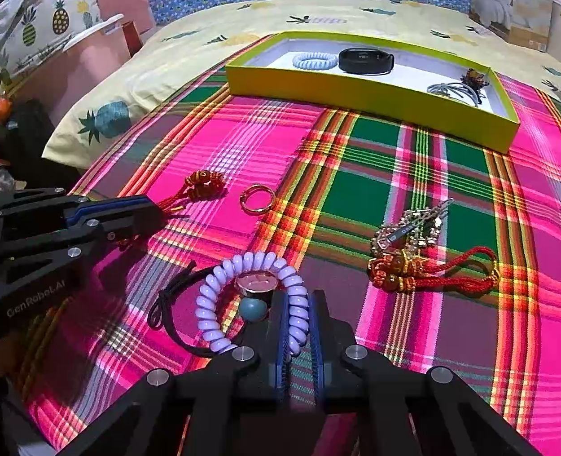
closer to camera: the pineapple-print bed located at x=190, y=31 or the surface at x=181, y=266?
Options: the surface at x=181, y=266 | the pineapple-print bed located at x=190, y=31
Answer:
the surface at x=181, y=266
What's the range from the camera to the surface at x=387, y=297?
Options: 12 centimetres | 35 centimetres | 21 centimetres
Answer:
12 centimetres
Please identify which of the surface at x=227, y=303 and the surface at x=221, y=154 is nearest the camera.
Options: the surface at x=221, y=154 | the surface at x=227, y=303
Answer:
the surface at x=227, y=303
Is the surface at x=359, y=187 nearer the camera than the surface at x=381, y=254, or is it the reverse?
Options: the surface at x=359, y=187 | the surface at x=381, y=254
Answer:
the surface at x=381, y=254
